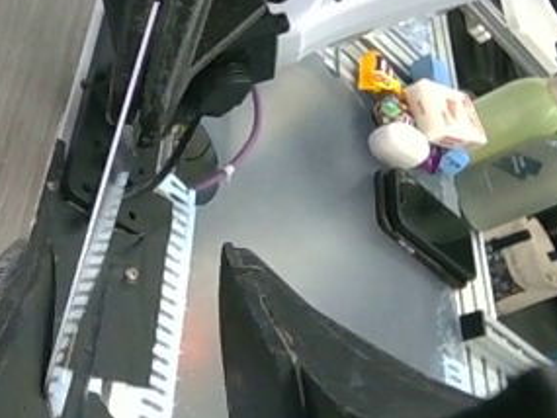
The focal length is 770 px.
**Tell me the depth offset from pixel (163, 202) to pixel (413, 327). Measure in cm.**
Around 21.2 centimeters

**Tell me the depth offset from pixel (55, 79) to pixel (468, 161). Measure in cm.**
Around 40.3 centimeters

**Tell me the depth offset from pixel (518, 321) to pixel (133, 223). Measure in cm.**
Around -39.7 centimeters

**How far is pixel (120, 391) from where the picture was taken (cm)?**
Around 46.6 centimeters

